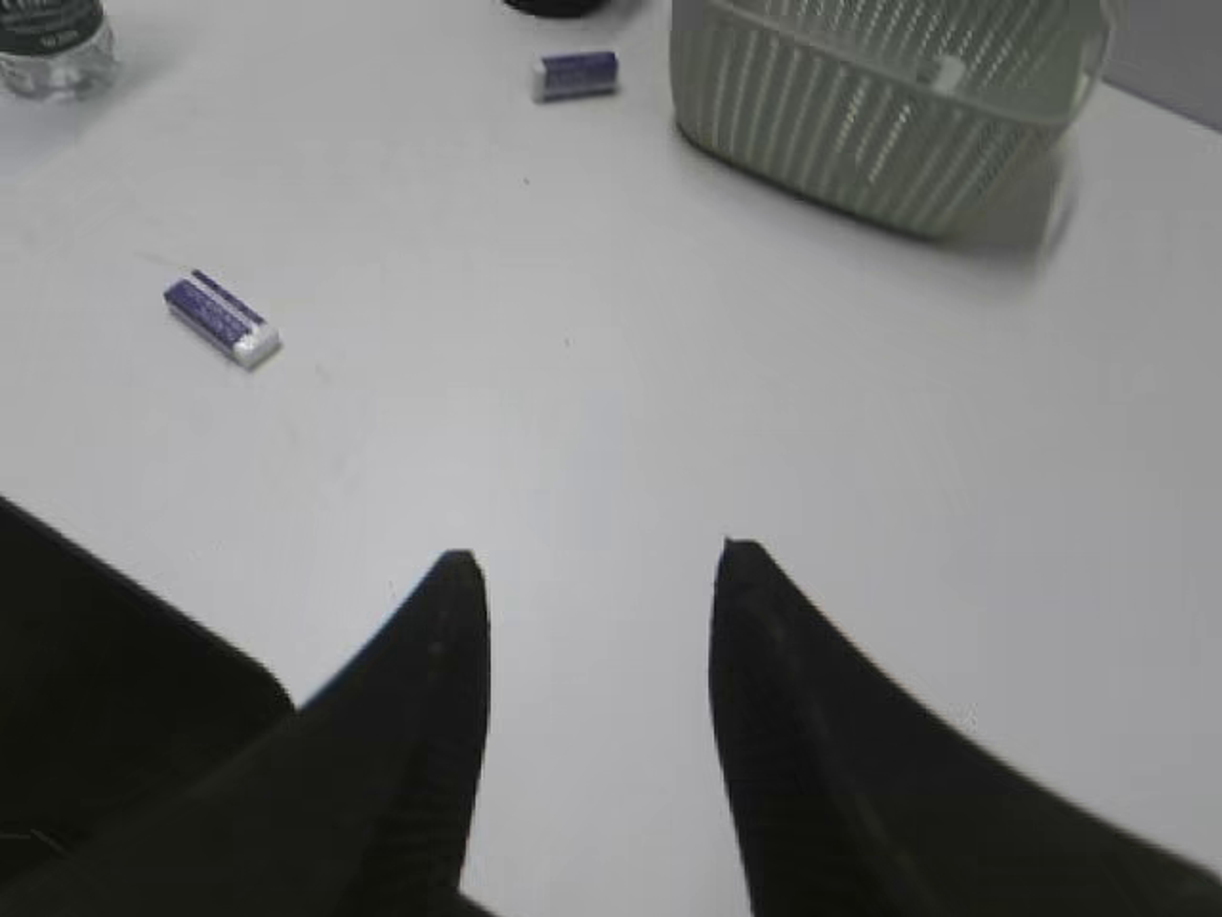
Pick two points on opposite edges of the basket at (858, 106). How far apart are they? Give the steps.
Real size ≈ 19.4 cm
Opposite edges: (676, 126), (1072, 126)
Apparent size = 1072 − 676 = 396 px
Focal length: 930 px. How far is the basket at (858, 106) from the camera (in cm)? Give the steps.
Depth = focal length × real size ÷ apparent size = 930 × 19.4 ÷ 396 = 45.6 cm
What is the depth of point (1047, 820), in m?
0.065
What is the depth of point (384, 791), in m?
0.069
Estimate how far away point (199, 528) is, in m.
0.366
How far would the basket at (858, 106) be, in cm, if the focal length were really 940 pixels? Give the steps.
Depth = focal length × real size ÷ apparent size = 940 × 19.4 ÷ 396 = 46.1 cm
